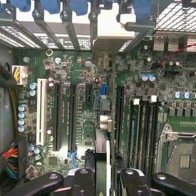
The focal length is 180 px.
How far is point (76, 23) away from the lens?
5.39 inches

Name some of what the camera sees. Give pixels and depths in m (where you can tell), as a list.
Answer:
- gpu [102,154]
- motherboard [79,70]: 0.239 m

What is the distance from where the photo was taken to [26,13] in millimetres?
128

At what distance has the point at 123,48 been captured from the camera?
0.214 metres

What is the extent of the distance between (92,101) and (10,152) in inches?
4.62

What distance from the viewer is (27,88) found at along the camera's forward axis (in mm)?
237

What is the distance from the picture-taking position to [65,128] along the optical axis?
24.3 cm

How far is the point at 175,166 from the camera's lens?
250mm

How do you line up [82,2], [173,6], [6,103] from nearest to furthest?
1. [82,2]
2. [173,6]
3. [6,103]

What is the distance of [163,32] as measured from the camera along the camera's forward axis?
207mm

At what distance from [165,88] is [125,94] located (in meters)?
0.055

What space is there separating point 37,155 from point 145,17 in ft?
0.695

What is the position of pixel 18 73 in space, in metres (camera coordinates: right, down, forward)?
(-0.094, -0.029, 0.213)

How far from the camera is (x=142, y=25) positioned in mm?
132

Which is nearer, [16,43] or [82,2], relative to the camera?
[82,2]

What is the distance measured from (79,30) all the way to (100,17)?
31 mm

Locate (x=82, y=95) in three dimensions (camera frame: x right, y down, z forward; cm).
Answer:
(-2.1, -0.4, 24.1)

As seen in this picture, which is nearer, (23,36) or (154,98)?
(23,36)
